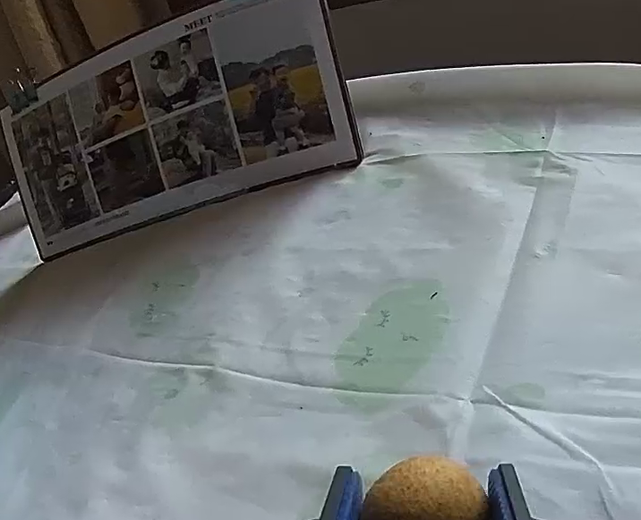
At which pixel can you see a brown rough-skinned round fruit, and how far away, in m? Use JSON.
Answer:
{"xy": [426, 515], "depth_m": 0.101}

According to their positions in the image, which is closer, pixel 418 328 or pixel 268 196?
pixel 418 328

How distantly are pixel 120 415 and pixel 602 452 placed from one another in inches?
8.15

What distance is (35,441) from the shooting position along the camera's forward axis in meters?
0.250

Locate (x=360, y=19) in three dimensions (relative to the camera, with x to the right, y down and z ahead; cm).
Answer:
(4.1, -32.8, 69.8)

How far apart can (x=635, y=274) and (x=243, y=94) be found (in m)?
0.279

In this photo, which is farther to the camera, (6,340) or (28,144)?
(28,144)

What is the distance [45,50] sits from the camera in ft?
2.471

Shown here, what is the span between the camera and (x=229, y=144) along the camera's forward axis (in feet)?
1.268

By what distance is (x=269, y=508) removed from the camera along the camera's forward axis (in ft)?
0.573

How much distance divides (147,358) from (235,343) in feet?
0.176

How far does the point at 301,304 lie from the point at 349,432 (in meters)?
0.085

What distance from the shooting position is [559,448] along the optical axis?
0.154 metres

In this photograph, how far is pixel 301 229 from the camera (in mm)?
319

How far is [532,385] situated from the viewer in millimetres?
178

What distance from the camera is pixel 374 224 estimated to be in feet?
0.982

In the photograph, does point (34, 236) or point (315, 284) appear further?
point (34, 236)

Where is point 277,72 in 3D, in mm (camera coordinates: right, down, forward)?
(-33, -129, 365)
